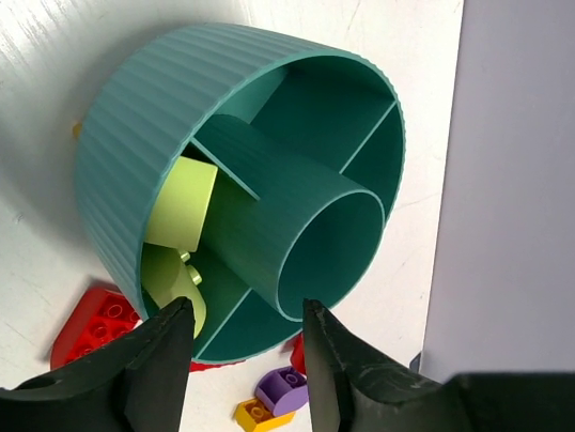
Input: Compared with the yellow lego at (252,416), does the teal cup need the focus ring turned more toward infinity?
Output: No.
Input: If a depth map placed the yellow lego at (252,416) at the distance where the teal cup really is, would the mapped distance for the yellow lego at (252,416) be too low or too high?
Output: Too low.
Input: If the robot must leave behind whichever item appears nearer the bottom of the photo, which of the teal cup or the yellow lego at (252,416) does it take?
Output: The teal cup.
